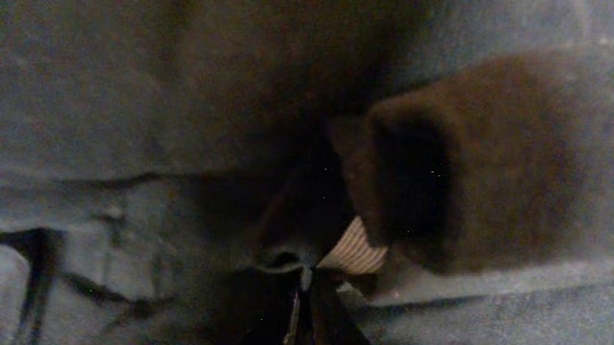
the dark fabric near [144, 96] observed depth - 10.3cm
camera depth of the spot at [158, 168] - 10.6cm
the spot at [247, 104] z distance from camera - 10.6cm
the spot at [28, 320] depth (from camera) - 10.5cm
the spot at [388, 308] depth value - 11.7cm
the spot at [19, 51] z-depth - 9.8cm
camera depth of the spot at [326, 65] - 10.7cm
